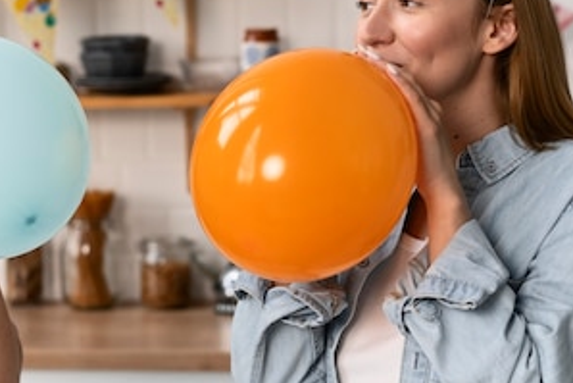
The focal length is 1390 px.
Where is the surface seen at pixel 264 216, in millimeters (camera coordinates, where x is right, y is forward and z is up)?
(-21, 1313, -24)

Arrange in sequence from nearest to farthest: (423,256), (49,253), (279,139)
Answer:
(279,139) < (423,256) < (49,253)

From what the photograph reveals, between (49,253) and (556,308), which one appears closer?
(556,308)

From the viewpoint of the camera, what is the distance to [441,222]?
142cm

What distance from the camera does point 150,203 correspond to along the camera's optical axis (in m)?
3.21

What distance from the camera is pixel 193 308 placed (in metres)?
3.08

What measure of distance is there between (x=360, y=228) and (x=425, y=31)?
25 cm

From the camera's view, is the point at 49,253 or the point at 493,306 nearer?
the point at 493,306

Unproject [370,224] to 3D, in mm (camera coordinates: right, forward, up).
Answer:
(79, 1334, -31)

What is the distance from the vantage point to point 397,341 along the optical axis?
1.50m

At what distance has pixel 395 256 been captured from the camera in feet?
5.17

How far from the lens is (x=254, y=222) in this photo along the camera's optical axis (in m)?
1.32

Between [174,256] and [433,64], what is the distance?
166 cm

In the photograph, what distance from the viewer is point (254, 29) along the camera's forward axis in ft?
10.1

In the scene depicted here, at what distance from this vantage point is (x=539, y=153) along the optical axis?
1493 mm

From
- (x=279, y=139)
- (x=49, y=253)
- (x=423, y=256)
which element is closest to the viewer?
(x=279, y=139)

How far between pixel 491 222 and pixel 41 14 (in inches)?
63.4

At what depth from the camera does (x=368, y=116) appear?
132 centimetres

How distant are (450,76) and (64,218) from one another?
0.44 metres

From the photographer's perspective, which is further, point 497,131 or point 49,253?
point 49,253

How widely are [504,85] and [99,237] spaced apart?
5.55 ft

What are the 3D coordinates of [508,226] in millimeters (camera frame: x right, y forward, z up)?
(230, 1476, -36)

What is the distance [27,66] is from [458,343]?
499 millimetres
